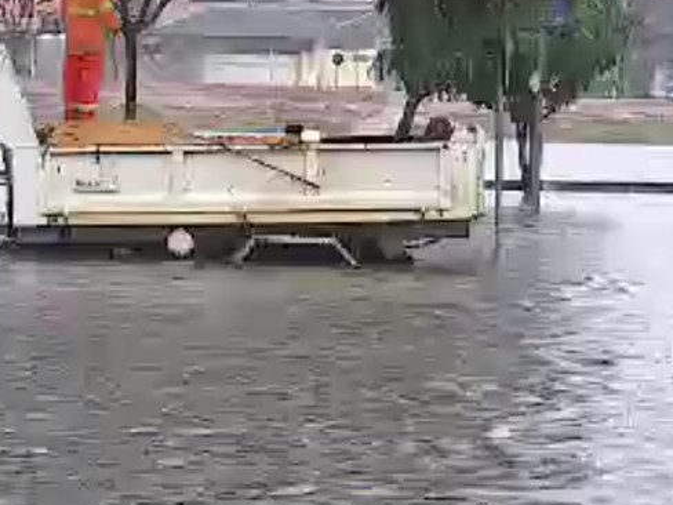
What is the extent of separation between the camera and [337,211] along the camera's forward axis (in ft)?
75.2

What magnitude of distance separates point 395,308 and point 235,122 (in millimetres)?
13628

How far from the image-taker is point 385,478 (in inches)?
424

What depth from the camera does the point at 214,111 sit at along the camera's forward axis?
4535 cm

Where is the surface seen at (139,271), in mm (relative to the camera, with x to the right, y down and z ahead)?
(-1631, 156, 22158)

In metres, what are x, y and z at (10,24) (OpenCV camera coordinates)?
(-5.90, -4.13, 48.02)

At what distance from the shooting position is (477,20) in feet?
95.7

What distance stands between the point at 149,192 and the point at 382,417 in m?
10.5

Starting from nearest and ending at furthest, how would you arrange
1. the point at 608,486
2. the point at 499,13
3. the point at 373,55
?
the point at 608,486 → the point at 499,13 → the point at 373,55

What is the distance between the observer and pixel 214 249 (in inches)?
921

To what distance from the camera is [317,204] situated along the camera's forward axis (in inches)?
903

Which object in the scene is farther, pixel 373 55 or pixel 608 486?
pixel 373 55

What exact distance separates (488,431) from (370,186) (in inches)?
422

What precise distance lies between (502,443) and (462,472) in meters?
0.91

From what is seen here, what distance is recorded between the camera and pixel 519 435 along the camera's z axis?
39.9 ft

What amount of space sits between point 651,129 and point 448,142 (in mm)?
42825

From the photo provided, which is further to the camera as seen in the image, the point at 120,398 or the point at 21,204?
the point at 21,204

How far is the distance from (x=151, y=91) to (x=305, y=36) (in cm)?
835

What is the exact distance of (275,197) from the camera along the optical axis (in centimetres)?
2292

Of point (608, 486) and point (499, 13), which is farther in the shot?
point (499, 13)

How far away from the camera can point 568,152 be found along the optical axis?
192 ft

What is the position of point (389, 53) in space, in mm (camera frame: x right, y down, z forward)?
(753, -2824, 37916)

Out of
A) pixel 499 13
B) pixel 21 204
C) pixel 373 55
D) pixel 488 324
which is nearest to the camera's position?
pixel 488 324
